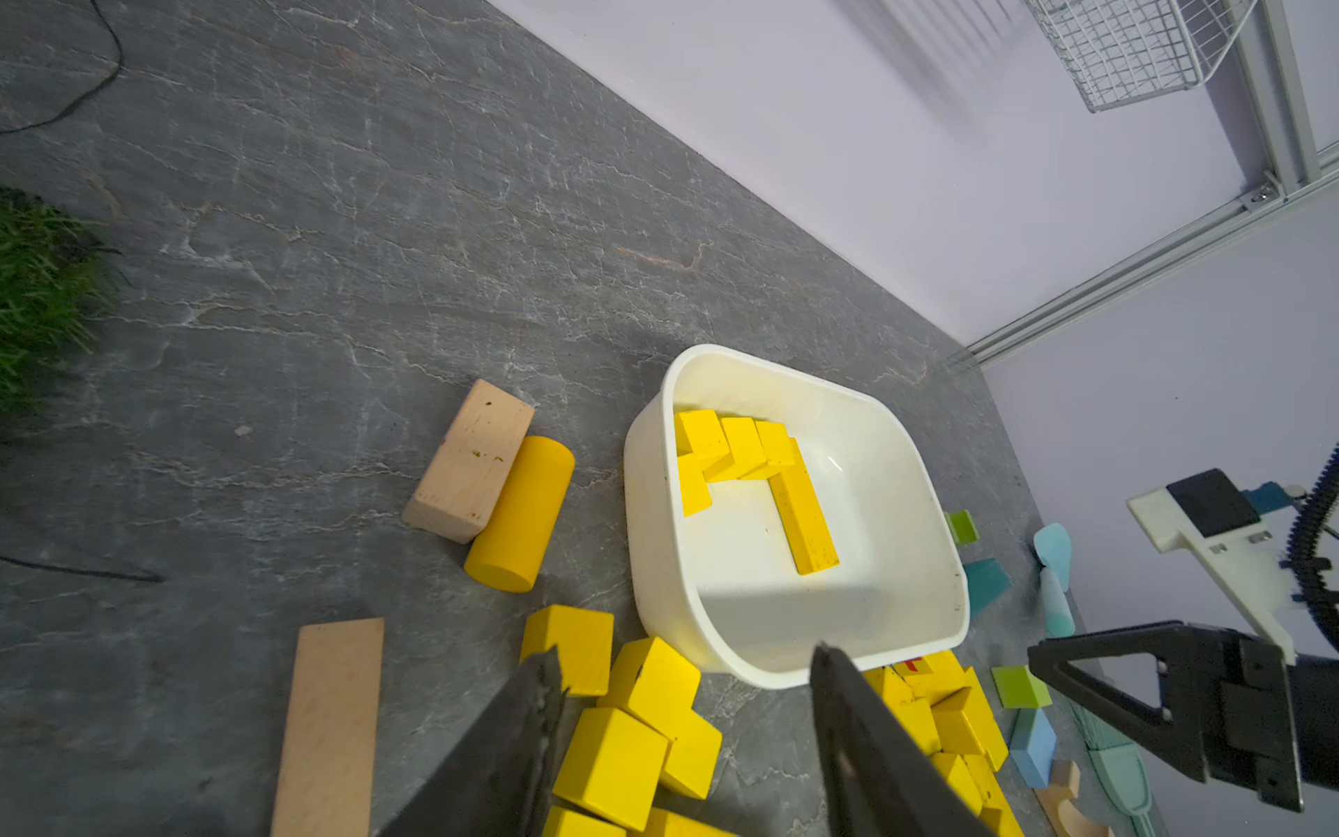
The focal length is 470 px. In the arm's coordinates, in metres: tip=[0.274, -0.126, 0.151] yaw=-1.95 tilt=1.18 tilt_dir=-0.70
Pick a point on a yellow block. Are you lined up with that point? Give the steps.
Yellow block: at (574, 629)
Where the gripper would land, going straight down: (468, 717)
Error right in the picture ≈ 0.027 m
Error up in the picture ≈ 0.029 m
Picture right, in the arm's axes = (cos(yaw), sin(yaw)) = (cos(-1.95), sin(-1.95)) = (-0.370, -0.929)
Picture up, in the arm's axes = (-sin(yaw), cos(yaw)) = (0.929, -0.370)
Move = error right * picture right + error up * picture up = 0.027 * (-0.370, -0.929) + 0.029 * (0.929, -0.370) = (0.017, -0.036) m
Target = tip + move = (0.274, -0.126) + (0.017, -0.036) = (0.291, -0.162) m
Distance to move = sqrt(0.017^2 + (-0.036)^2) = 0.040 m
Lined up (within 0.02 m)? 0.040 >= 0.02, so no
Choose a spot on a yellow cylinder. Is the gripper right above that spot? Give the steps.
Yellow cylinder: at (509, 547)
Where the gripper would land, going straight down: (468, 717)
Error right in the picture ≈ -0.005 m (measured in the arm's xy plane; from this camera angle, the point appears right of the landing spot)
Error up in the picture ≈ 0.055 m
Picture right, in the arm's axes = (cos(yaw), sin(yaw)) = (cos(-1.95), sin(-1.95)) = (-0.370, -0.929)
Picture up, in the arm's axes = (-sin(yaw), cos(yaw)) = (0.929, -0.370)
Move = error right * picture right + error up * picture up = -0.005 * (-0.370, -0.929) + 0.055 * (0.929, -0.370) = (0.053, -0.016) m
Target = tip + move = (0.274, -0.126) + (0.053, -0.016) = (0.327, -0.142) m
Distance to move = sqrt(0.053^2 + (-0.016)^2) = 0.055 m
Lined up (within 0.02 m)? 0.055 >= 0.02, so no
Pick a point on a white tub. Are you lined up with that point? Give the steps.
White tub: at (727, 602)
Where the gripper would land, going straight down: (468, 717)
Error right in the picture ≈ 0.137 m
Error up in the picture ≈ 0.059 m
Picture right, in the arm's axes = (cos(yaw), sin(yaw)) = (cos(-1.95), sin(-1.95)) = (-0.370, -0.929)
Picture up, in the arm's axes = (-sin(yaw), cos(yaw)) = (0.929, -0.370)
Move = error right * picture right + error up * picture up = 0.137 * (-0.370, -0.929) + 0.059 * (0.929, -0.370) = (0.004, -0.149) m
Target = tip + move = (0.274, -0.126) + (0.004, -0.149) = (0.278, -0.275) m
Distance to move = sqrt(0.004^2 + (-0.149)^2) = 0.149 m
Lined up (within 0.02 m)? 0.149 >= 0.02, so no
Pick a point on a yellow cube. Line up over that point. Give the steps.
Yellow cube: at (746, 457)
Where the gripper would land, going straight down: (468, 717)
Error right in the picture ≈ 0.132 m
Error up in the picture ≈ 0.137 m
Picture right, in the arm's axes = (cos(yaw), sin(yaw)) = (cos(-1.95), sin(-1.95)) = (-0.370, -0.929)
Picture up, in the arm's axes = (-sin(yaw), cos(yaw)) = (0.929, -0.370)
Move = error right * picture right + error up * picture up = 0.132 * (-0.370, -0.929) + 0.137 * (0.929, -0.370) = (0.078, -0.173) m
Target = tip + move = (0.274, -0.126) + (0.078, -0.173) = (0.352, -0.299) m
Distance to move = sqrt(0.078^2 + (-0.173)^2) = 0.190 m
Lined up before moving (within 0.02 m)? 0.190 >= 0.02, so no
